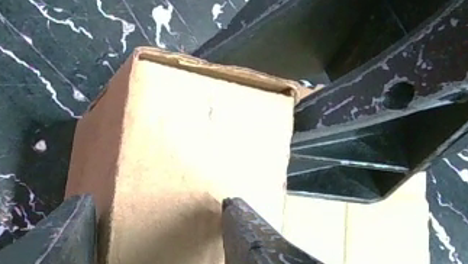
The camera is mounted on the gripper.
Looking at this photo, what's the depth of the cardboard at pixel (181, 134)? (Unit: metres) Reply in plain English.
Roughly 0.152 m.
